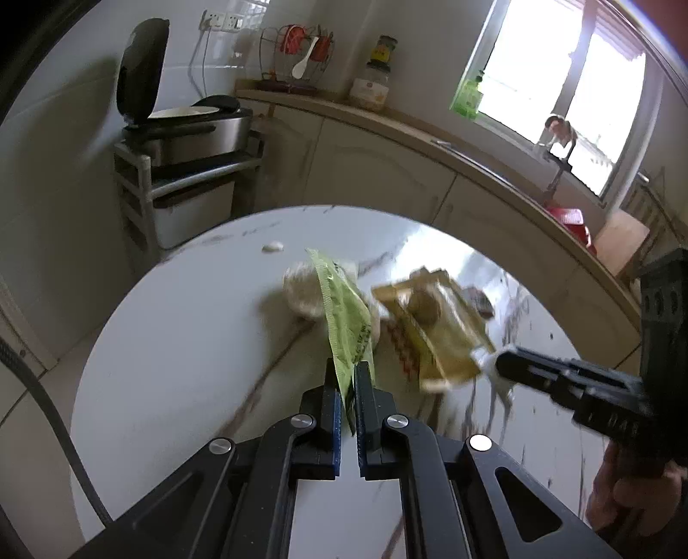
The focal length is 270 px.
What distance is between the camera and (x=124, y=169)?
22.16 inches

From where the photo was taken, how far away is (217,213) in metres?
0.844

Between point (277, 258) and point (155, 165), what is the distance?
58.5cm

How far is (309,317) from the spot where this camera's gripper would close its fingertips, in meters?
0.110

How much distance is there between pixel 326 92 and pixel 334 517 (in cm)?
137.6

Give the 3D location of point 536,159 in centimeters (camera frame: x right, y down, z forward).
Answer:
(87.3, -64.5, 92.1)

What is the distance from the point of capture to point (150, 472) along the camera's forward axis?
11.3 centimetres

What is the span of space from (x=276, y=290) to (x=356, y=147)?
685 mm

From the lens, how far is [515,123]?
0.941 metres

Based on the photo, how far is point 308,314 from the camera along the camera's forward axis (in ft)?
0.757

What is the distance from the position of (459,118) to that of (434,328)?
1.257m

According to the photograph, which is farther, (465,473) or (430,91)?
(430,91)

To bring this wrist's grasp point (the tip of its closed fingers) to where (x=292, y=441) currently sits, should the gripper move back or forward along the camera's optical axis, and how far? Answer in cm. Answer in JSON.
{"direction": "back", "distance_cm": 5.9}

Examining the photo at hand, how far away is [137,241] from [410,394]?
37.12 inches

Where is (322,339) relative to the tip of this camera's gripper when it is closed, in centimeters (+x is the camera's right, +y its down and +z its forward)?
(-1.8, -0.3, 9.8)

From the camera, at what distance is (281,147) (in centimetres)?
86.4

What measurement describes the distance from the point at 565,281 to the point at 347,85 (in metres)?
1.186

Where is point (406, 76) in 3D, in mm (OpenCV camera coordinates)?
(290, -1056, 966)

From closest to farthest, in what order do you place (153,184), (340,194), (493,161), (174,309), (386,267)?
(174,309)
(386,267)
(153,184)
(340,194)
(493,161)

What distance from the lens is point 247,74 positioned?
79.0cm

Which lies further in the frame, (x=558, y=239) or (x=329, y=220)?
(x=558, y=239)

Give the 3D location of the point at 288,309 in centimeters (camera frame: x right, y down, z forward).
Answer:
(-4.9, 0.7, 24.2)

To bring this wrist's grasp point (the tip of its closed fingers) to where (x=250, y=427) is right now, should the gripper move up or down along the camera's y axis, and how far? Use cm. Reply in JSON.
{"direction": "down", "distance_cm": 4.6}

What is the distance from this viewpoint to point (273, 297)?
0.807 ft

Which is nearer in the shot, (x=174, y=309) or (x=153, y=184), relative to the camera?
(x=174, y=309)

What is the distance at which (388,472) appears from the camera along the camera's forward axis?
0.229 ft

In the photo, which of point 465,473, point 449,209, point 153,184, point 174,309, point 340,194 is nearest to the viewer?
point 465,473
